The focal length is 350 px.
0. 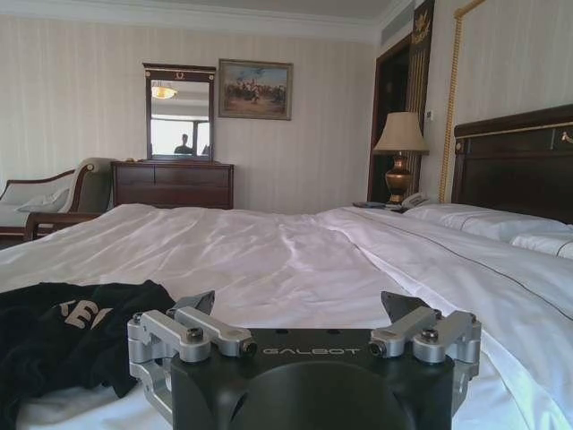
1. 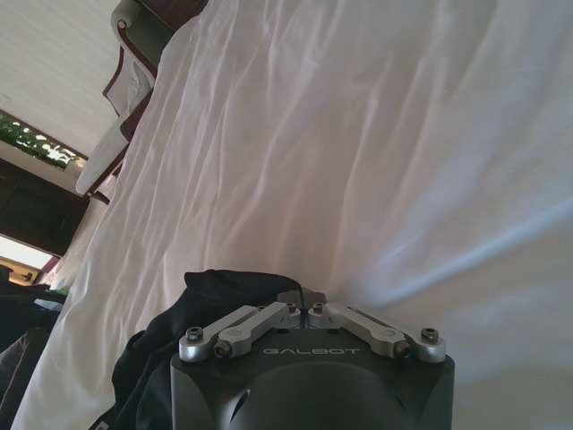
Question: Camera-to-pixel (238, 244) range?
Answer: 1.1 feet

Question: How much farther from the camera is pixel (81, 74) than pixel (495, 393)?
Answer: 10.2 feet

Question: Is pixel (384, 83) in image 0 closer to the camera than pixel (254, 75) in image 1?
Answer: nope

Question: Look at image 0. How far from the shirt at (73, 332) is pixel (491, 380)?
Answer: 1.9 feet

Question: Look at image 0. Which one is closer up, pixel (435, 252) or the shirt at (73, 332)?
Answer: the shirt at (73, 332)

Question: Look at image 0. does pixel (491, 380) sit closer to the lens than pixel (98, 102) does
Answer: yep

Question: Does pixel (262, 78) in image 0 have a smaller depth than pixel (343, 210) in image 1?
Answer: nope

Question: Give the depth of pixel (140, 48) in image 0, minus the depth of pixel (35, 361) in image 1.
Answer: 9.5 feet

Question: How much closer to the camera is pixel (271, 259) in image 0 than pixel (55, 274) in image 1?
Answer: 9.5 feet

